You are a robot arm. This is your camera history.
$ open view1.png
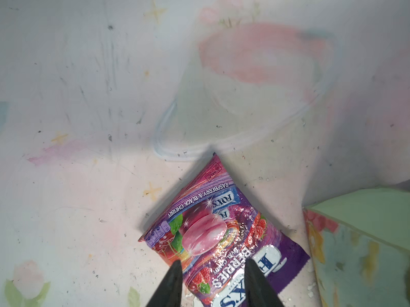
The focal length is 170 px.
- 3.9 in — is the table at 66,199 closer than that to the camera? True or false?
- false
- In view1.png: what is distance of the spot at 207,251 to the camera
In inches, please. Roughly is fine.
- about 7 in
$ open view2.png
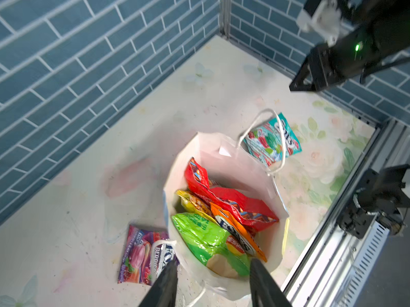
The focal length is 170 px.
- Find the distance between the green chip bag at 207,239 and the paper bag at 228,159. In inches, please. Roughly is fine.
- about 6 in
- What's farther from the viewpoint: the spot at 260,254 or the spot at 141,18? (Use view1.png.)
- the spot at 141,18
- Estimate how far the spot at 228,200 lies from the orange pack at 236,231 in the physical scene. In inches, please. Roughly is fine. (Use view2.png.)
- about 2 in
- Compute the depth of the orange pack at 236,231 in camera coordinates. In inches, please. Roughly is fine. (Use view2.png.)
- about 12 in
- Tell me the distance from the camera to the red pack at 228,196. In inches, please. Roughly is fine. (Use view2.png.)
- about 13 in
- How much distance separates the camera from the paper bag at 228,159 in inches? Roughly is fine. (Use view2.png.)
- about 13 in
